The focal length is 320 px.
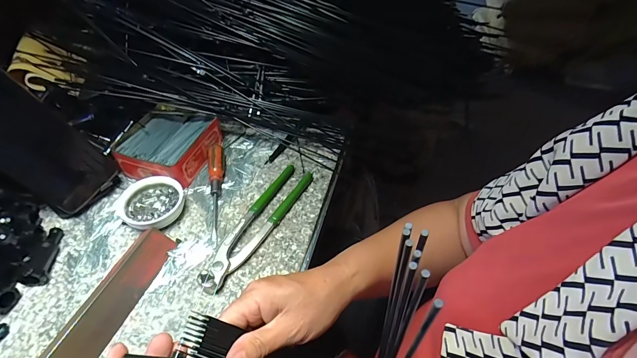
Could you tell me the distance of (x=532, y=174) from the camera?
264 millimetres

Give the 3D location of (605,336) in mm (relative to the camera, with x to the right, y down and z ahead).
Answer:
(144, 79, 163)

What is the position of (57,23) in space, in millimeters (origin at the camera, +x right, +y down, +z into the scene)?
(-385, -229, 479)

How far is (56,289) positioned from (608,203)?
489 millimetres

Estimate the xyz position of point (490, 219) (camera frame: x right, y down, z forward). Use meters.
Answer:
(0.153, 0.036, 0.289)

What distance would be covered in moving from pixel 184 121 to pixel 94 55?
17.7cm

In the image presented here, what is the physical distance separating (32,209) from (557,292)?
53.0 centimetres

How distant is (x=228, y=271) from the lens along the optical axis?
0.352 m

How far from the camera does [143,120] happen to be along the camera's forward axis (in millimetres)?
487

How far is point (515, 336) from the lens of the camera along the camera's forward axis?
0.212 meters

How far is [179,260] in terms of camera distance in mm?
370

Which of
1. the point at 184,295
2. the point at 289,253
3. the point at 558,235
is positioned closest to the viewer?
the point at 558,235

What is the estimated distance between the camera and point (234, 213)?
42.0cm

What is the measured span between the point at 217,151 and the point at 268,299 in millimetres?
263

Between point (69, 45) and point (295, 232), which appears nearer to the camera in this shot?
point (295, 232)

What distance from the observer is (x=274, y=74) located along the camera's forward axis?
1.713 ft

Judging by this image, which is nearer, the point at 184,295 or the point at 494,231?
the point at 494,231

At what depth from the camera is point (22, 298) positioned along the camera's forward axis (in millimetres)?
336

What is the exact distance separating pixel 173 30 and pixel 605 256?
54.8 centimetres

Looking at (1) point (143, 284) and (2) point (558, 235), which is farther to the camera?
(1) point (143, 284)

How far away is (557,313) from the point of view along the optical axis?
19.5 centimetres

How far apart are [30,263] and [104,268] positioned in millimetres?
84

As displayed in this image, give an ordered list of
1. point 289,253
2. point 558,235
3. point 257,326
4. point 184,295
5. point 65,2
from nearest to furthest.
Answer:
point 558,235, point 257,326, point 184,295, point 289,253, point 65,2
